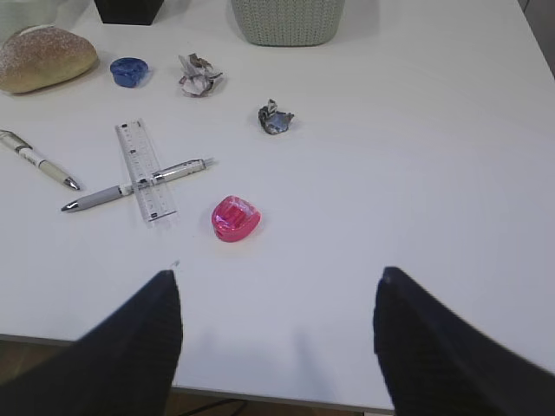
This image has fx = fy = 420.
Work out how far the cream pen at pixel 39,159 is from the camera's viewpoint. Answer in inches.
17.1 in
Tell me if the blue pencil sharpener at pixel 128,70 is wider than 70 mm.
Nope
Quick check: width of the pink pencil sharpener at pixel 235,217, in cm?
4.3 cm
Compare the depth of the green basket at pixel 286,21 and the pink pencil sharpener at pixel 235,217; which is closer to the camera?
The pink pencil sharpener
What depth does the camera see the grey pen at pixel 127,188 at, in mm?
409 mm
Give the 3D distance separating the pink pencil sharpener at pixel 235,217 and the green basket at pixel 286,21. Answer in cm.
27.4 cm
